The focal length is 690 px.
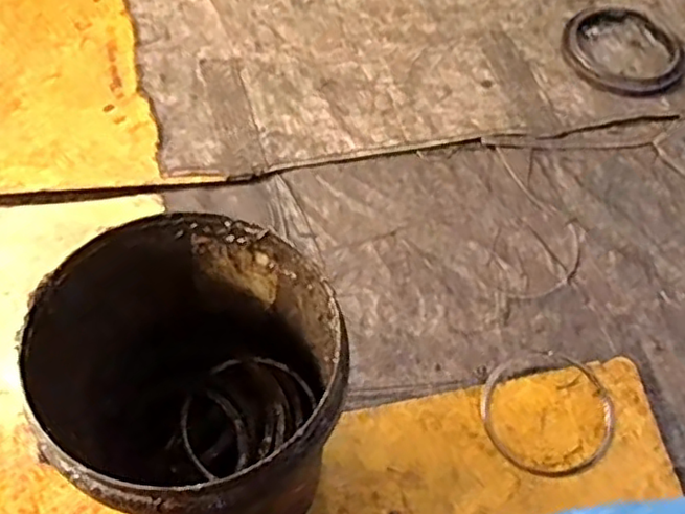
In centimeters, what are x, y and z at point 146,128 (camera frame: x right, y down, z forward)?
(-30.6, -19.4, 113.9)

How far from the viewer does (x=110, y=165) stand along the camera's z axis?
1091 mm

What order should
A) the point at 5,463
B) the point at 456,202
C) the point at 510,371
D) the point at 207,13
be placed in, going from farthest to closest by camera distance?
the point at 207,13, the point at 456,202, the point at 510,371, the point at 5,463

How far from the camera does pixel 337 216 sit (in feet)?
3.526

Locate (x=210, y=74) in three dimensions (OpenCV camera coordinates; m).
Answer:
(-0.216, -0.292, 1.209)

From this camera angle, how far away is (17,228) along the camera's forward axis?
1020 mm

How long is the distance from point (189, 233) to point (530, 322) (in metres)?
0.524

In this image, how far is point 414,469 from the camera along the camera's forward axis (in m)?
0.854

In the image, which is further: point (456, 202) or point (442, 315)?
point (456, 202)

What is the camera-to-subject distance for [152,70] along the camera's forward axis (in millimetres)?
1211

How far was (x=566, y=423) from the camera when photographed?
897 mm

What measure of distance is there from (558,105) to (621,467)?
2.009 ft

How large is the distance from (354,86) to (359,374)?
1.712 feet

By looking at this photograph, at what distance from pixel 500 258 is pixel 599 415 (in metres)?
0.274

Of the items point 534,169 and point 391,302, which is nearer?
point 391,302

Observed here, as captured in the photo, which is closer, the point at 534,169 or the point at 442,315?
the point at 442,315

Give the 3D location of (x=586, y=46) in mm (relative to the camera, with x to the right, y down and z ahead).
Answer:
(429, -358, 1253)

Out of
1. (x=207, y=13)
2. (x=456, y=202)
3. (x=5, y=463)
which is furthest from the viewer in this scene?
(x=207, y=13)

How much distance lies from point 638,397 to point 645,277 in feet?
0.670

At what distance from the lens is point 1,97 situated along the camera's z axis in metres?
1.166

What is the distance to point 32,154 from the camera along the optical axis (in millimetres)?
1094

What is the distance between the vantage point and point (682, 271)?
1.037m

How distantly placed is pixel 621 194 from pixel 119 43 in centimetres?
86.9
